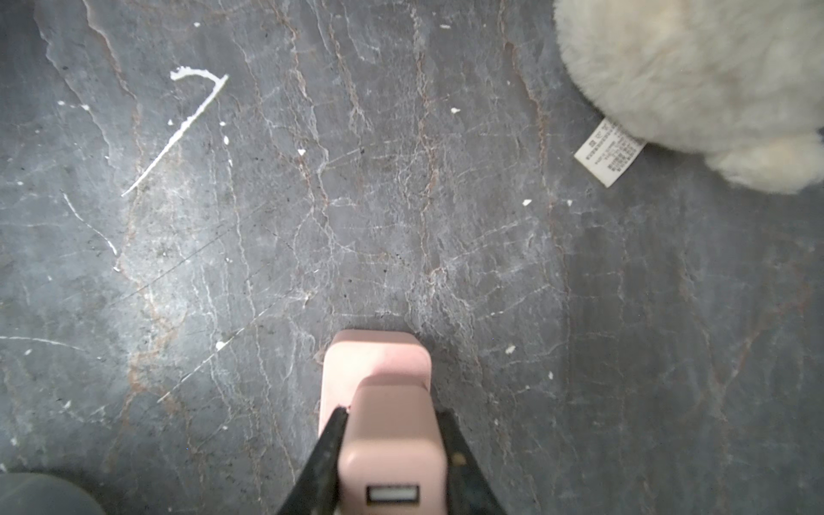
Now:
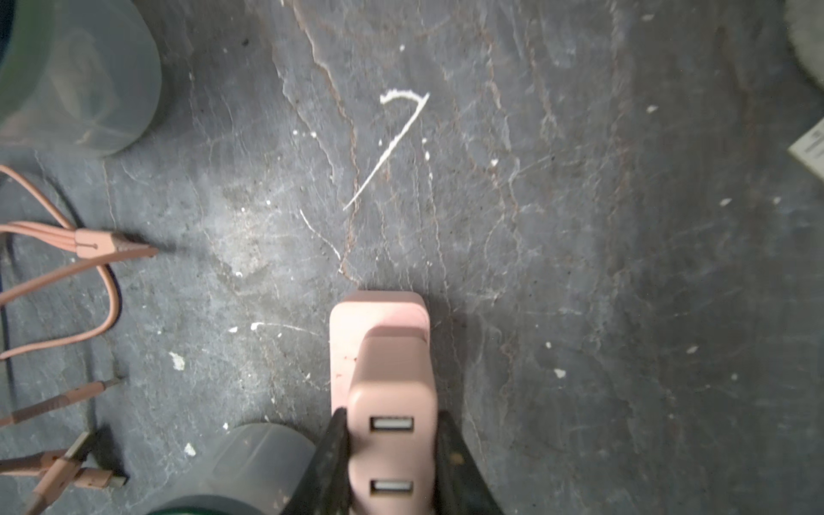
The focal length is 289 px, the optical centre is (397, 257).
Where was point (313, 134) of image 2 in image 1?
[85, 107]
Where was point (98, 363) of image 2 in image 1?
out of view
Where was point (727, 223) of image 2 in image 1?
[530, 223]
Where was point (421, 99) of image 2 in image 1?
[219, 80]
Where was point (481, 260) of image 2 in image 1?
[290, 257]
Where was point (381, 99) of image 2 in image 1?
[172, 76]
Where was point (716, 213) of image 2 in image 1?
[520, 213]
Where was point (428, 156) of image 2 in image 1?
[226, 141]
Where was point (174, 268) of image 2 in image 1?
out of view
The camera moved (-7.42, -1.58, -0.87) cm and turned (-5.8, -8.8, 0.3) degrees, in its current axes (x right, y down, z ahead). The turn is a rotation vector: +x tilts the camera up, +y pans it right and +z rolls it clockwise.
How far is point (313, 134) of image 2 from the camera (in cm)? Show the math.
Match in image 1: (85, 107)
Lens distortion: small, but non-square pixels can throw off triangulation
Depth by eye ≈ 14.8 cm
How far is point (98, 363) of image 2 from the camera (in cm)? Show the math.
Match in image 1: out of view, so can't triangulate
Depth by eye ≈ 16.8 cm
